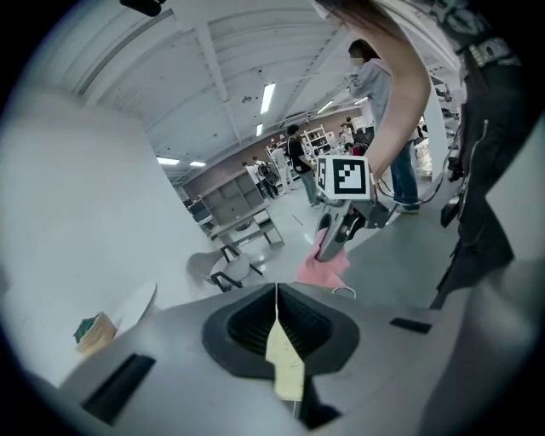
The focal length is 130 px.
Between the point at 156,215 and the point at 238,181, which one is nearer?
the point at 156,215

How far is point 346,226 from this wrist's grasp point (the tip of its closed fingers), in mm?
153

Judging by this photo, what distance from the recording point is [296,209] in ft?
9.872

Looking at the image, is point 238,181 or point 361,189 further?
point 238,181

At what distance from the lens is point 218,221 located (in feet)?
6.782

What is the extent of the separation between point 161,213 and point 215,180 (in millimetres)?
3763

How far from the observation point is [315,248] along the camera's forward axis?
0.787 feet

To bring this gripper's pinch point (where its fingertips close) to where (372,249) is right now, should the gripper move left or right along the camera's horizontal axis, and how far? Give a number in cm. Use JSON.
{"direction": "right", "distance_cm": 83.7}

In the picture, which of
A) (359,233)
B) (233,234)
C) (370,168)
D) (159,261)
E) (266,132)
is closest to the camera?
(370,168)

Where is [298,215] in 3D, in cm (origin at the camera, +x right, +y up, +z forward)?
(55.9, 9.0, 274.2)

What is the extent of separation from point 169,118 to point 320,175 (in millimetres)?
2935

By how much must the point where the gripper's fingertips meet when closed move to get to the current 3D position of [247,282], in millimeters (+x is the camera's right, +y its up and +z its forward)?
(-366, -842, 1577)

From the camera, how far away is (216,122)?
2.646 metres

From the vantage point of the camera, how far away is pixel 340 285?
0.216 meters

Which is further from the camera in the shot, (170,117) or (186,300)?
(170,117)

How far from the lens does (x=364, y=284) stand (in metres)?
0.722

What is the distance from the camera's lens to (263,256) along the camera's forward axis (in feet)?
6.709

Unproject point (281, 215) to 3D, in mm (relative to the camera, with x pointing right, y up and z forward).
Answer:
(212, 79, 3089)

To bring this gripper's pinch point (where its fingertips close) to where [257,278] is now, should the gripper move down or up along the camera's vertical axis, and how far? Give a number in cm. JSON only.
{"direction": "down", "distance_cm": 77.3}

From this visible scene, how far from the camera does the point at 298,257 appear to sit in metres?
1.690

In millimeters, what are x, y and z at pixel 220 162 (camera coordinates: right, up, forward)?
(-1953, 2156, 4415)

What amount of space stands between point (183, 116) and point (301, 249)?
126.15 inches

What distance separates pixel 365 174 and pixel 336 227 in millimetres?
95

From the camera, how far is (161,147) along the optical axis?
2220 millimetres

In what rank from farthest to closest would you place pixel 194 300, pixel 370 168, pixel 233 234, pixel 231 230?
pixel 233 234
pixel 231 230
pixel 194 300
pixel 370 168

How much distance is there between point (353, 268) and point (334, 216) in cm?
92.8

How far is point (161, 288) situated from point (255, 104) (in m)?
3.978
